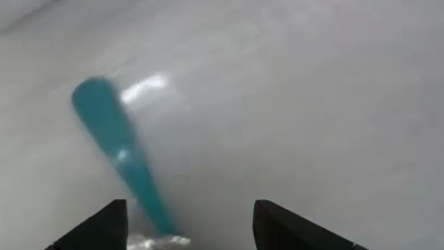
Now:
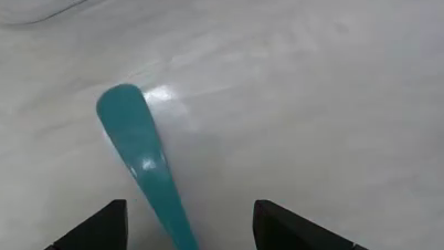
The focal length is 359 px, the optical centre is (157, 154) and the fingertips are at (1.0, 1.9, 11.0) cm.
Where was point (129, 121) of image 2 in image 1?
[103, 114]
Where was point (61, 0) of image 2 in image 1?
out of view
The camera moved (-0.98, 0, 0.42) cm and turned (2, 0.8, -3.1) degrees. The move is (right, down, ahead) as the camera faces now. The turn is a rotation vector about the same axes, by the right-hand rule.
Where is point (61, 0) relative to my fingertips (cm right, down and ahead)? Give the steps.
In image 1: out of view, so can't triangulate
Estimated depth ≈ 13.2 cm
Right of the camera = (x - centre x) * depth / focal length = (61 - 157) * 13.2 / 359 = -3.5 cm
Down from the camera = (y - centre y) * depth / focal length = (0 - 154) * 13.2 / 359 = -5.7 cm
Offset = (right, down, depth) - fingertips = (-3.5, -5.7, 13.2) - (1.0, 1.9, 11.0) = (-4.5, -7.6, 2.2) cm
Between the fingers? no
